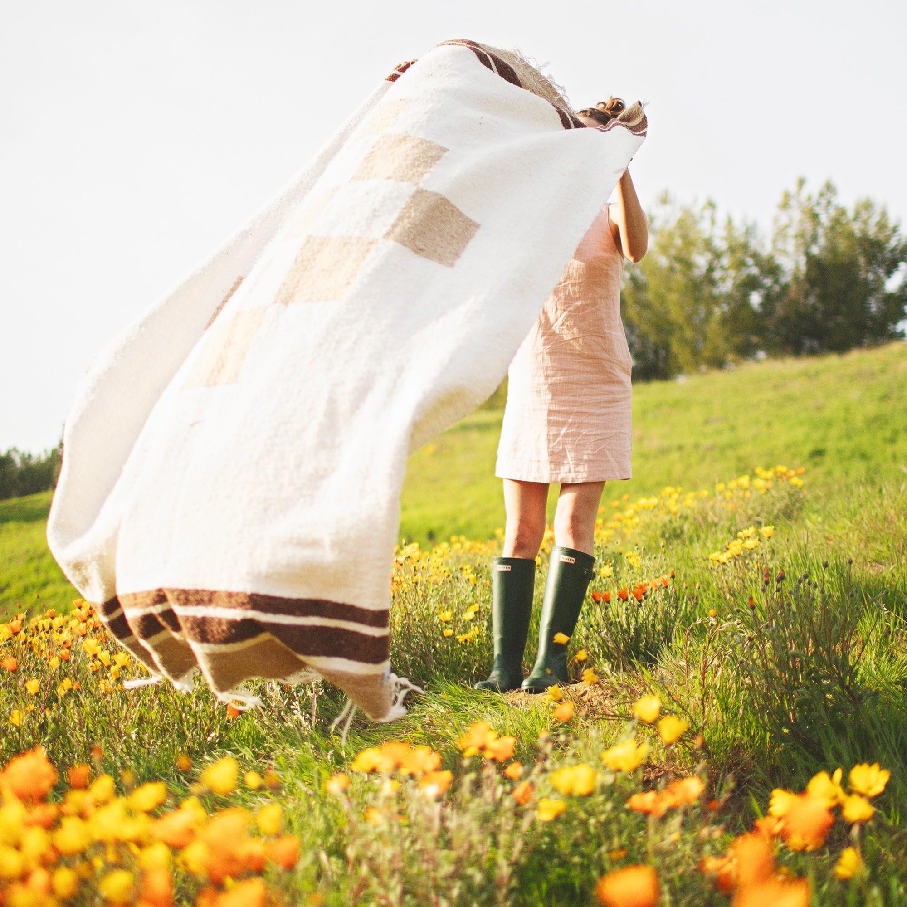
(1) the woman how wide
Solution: 0.37 metres
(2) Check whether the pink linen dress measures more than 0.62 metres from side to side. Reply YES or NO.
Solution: NO
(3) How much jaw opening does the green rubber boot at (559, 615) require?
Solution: 0.10 metres
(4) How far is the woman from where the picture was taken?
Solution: 2.57 metres
